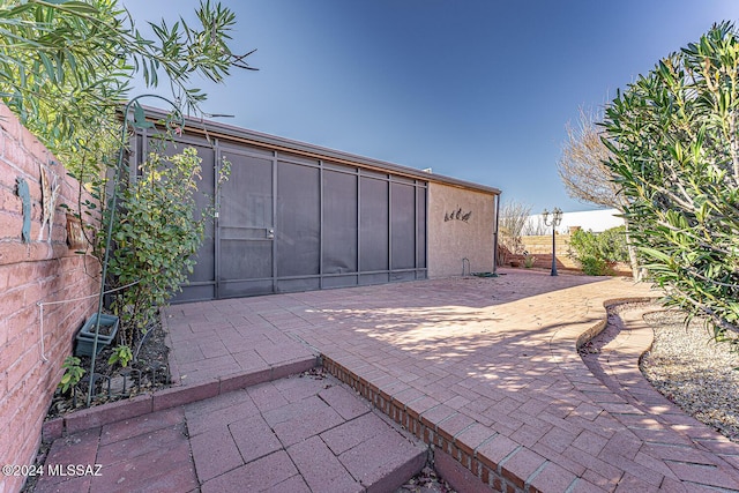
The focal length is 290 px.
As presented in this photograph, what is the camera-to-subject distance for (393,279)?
7.39 metres

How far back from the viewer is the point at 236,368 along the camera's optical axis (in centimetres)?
227

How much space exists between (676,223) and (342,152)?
5.31 metres

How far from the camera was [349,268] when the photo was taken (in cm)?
658

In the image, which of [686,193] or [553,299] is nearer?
[686,193]

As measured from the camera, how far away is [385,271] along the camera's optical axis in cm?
721

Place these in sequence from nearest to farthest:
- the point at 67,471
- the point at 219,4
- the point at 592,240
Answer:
the point at 67,471 < the point at 219,4 < the point at 592,240

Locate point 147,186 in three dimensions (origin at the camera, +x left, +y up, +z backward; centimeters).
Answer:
(183, 49, -240)

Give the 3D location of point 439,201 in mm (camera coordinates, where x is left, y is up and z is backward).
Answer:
(-2030, 1308, -8484)

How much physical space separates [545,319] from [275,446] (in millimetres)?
3630

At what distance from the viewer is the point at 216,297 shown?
194 inches

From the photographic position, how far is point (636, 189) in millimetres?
2217

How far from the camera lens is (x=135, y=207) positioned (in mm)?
2160

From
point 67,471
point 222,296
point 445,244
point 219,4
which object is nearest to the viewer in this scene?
point 67,471

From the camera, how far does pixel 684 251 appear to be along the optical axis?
2.03 meters

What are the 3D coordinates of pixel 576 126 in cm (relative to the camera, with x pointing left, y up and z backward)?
(-649, 376, -915)

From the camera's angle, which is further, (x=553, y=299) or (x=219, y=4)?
(x=553, y=299)

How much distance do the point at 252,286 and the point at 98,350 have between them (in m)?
3.13

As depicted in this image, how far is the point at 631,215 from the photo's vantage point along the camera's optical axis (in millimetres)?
2449

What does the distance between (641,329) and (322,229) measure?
532cm

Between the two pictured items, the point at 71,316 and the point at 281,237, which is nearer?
the point at 71,316

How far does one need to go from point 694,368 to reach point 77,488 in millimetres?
4536

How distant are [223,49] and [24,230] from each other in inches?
53.0
